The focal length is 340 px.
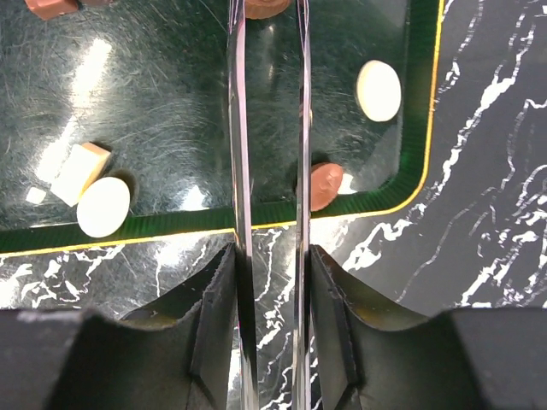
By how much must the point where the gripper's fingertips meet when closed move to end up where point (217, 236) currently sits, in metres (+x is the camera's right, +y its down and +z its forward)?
(-0.042, 0.001, 0.098)

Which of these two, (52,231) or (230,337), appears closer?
(230,337)

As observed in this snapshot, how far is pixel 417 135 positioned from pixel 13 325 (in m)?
0.239

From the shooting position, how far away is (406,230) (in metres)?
0.272

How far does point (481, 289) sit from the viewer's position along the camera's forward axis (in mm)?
307

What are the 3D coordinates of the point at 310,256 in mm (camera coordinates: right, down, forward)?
(13, 19, 132)

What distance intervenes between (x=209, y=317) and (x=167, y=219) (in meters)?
0.157

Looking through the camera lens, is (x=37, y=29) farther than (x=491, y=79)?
No

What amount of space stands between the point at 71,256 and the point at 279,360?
0.189 m

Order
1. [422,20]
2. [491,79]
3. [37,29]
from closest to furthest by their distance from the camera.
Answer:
[37,29] → [422,20] → [491,79]

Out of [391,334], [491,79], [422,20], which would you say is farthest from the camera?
[491,79]

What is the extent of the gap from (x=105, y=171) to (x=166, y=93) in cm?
6.4

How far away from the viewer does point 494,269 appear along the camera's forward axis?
301 millimetres

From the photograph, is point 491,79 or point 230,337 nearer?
point 230,337

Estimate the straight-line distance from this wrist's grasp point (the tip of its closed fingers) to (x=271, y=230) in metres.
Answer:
0.103

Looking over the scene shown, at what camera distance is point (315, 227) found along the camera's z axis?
0.844 ft

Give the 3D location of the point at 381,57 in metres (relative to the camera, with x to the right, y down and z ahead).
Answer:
(0.069, -0.100, 0.220)

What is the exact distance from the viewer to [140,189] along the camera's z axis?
0.222m

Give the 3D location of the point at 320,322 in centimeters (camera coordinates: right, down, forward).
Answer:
(1.4, 3.6, 10.7)

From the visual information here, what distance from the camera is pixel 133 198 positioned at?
0.732ft

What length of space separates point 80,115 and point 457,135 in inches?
10.27

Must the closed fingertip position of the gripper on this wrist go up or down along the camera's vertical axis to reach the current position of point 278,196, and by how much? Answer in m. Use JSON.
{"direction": "up", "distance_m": 0.028}

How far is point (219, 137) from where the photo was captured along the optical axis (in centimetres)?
21.9

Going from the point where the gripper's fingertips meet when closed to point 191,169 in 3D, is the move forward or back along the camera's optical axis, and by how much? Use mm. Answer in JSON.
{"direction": "forward", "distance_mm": 74}

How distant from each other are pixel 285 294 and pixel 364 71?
177mm

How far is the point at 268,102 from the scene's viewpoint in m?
0.217

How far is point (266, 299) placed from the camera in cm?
27.2
